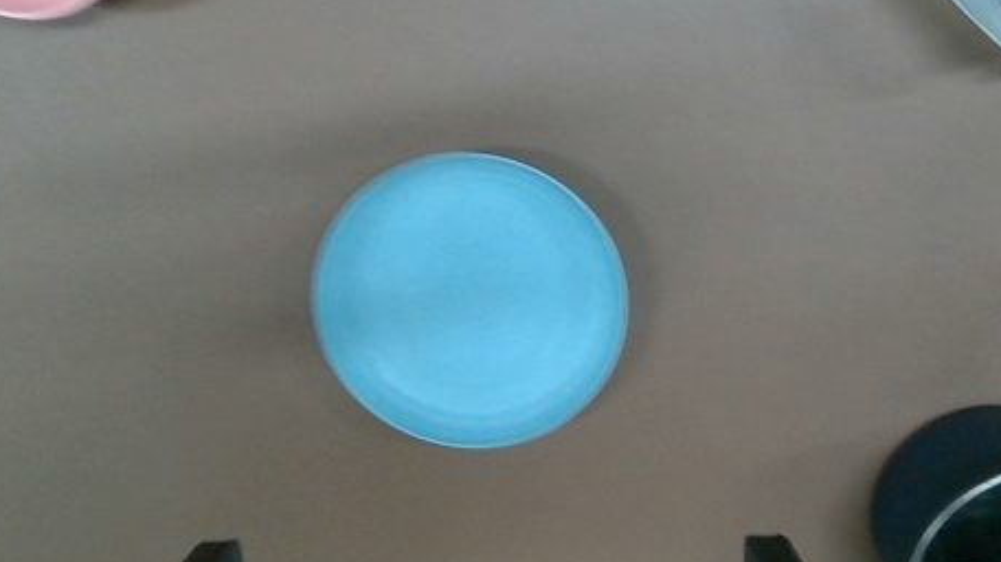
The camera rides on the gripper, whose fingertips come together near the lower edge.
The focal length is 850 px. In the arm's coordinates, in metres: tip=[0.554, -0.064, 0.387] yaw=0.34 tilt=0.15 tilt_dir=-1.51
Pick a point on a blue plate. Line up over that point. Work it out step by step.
Blue plate: at (468, 290)
Spot straight below the gripper: (555, 179)
Offset right in the image ≈ -0.059 m
Offset up in the image ≈ -0.077 m
Image right, in the arm's axes = (cos(yaw), sin(yaw)) = (cos(0.34), sin(0.34)) = (0.943, 0.333)
Image up, in the arm's axes = (-sin(yaw), cos(yaw)) = (-0.333, 0.943)
Move = offset right * image right + offset up * image up = -0.059 * (0.943, 0.333) + (-0.077) * (-0.333, 0.943) = (-0.030, -0.092) m
Target = tip + move = (0.554, -0.064) + (-0.030, -0.092) = (0.524, -0.156) m
Distance to move = sqrt((-0.030)^2 + (-0.092)^2) = 0.097 m
Lined up before the move (within 0.02 m)? 0.097 >= 0.02, so no
